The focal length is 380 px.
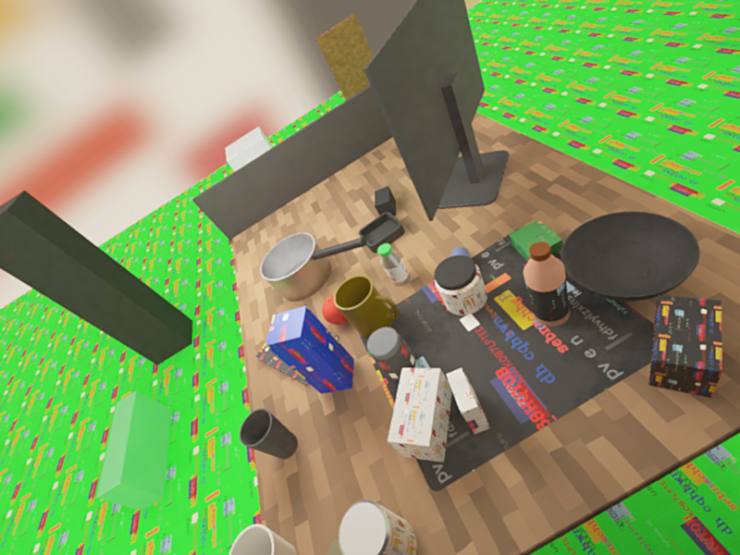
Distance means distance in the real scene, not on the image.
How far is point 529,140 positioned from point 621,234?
17.93 inches

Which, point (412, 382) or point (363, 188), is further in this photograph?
point (363, 188)

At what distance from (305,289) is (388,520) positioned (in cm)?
61.5

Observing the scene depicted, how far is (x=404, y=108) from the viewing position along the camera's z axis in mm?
720

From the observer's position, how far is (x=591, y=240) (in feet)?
2.396

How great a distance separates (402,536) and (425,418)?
0.517 feet

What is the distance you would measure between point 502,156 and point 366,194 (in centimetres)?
42.3

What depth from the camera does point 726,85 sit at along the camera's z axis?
204.1 centimetres

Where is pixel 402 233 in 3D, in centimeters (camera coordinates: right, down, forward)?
(8.8, -11.7, 102.3)

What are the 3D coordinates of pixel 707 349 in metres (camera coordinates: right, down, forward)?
(0.434, 0.092, 0.493)

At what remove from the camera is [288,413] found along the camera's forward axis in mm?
808

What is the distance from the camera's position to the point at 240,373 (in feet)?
7.239

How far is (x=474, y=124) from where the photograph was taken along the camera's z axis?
4.043 ft

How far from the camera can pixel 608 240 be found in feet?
2.378

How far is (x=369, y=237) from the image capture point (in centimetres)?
107.9

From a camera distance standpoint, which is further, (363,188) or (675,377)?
(363,188)

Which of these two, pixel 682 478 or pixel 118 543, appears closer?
pixel 682 478

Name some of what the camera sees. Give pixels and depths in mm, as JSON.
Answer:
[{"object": "box", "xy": [686, 345], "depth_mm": 506}, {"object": "monitor", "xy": [437, 105], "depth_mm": 841}, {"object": "pot", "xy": [294, 257], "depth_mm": 1131}, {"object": "jar", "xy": [461, 285], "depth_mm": 710}]
